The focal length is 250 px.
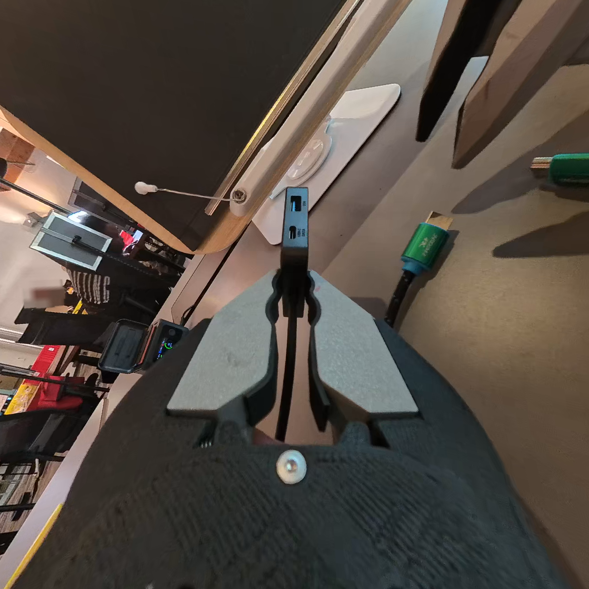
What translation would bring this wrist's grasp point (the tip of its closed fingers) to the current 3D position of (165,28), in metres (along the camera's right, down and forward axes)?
(-0.100, -0.193, 0.041)

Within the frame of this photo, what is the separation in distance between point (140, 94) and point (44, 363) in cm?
293.7

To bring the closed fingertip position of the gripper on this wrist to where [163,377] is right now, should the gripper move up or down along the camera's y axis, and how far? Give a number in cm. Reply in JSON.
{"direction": "down", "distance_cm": 3.9}

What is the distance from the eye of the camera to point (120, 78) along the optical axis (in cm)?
20.1

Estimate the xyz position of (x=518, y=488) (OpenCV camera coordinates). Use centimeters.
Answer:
(9.0, 7.8, 9.9)

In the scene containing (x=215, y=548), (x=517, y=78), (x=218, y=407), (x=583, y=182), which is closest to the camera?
(x=215, y=548)

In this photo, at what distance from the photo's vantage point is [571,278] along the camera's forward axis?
0.375 feet

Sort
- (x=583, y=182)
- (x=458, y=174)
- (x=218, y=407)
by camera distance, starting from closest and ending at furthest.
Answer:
(x=218, y=407) → (x=583, y=182) → (x=458, y=174)

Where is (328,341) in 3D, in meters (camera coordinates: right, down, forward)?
(0.012, 0.016, 0.085)

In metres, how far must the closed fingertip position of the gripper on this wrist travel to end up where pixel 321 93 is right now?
0.142

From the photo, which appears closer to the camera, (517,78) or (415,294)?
(517,78)

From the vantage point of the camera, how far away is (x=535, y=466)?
3.89 inches

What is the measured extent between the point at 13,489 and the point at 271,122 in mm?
7596

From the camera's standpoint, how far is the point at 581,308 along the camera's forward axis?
10.8 centimetres

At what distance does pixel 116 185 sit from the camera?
0.715ft

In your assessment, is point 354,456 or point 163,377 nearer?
point 354,456

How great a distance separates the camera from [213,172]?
214 mm

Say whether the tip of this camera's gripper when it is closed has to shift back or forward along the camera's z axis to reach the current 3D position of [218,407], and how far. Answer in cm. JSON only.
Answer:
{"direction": "back", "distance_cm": 8.8}

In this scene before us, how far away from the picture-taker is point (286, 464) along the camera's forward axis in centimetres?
5.2

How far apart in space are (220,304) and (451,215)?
0.971ft

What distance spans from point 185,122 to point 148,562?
0.259 metres

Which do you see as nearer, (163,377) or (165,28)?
(163,377)

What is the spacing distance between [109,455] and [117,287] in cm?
201.7

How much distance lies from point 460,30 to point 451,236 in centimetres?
10.1

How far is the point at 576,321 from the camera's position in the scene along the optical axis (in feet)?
0.353

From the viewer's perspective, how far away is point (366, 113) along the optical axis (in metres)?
0.292

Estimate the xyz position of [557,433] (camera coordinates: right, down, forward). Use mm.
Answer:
(105, 55, 98)
